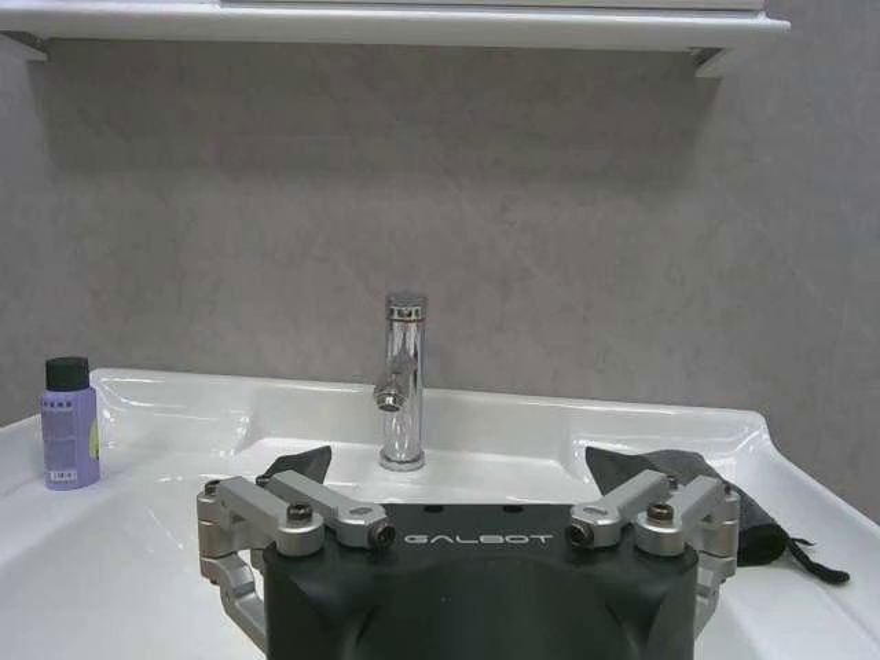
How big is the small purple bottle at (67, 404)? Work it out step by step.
True size ~ 11.8 cm
Opposite edges: (65, 358), (73, 488)
Size in the image = sqrt((73 - 65)**2 + (488 - 358)**2) = 130 px
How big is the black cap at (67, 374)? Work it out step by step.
True size ~ 3.1 cm
Opposite edges: (67, 356), (67, 391)
Size in the image = 391 - 356 = 35 px
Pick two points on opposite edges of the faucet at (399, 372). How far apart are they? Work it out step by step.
True size ~ 18.7 cm
Opposite edges: (397, 470), (401, 292)
Size in the image = sqrt((401 - 397)**2 + (470 - 292)**2) = 178 px
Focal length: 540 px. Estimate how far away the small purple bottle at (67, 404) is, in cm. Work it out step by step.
Depth = focal length * true size / size in the image = 540 * 11.8 / 130 = 49.0 cm
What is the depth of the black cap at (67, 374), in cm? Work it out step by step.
Depth = focal length * true size / size in the image = 540 * 3.1 / 35 = 47.8 cm
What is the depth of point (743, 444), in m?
0.559
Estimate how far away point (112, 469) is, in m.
0.524
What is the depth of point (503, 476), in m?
0.561
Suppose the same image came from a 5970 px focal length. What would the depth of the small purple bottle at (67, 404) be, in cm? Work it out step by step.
Depth = focal length * true size / size in the image = 5970 * 11.8 / 130 = 541.9 cm
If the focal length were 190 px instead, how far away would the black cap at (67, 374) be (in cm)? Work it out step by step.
Depth = focal length * true size / size in the image = 190 * 3.1 / 35 = 16.8 cm
